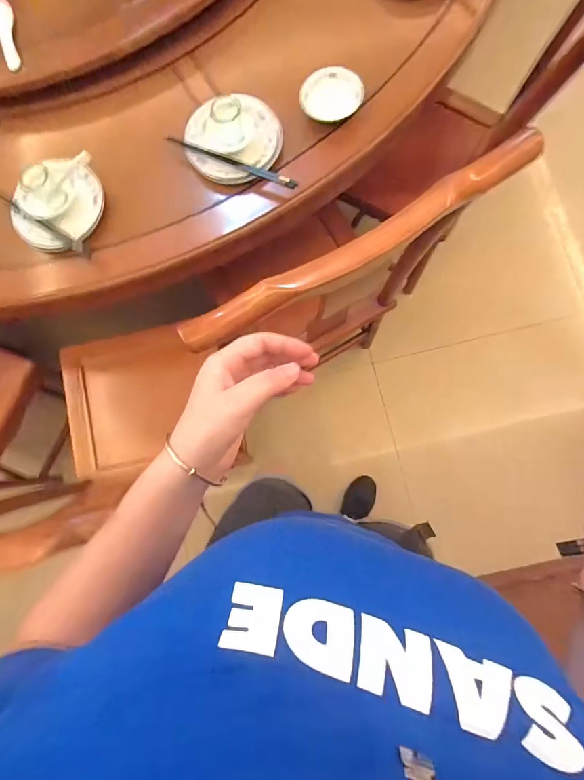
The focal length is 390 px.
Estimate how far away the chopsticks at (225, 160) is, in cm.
71.3
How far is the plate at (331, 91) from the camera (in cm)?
70.7
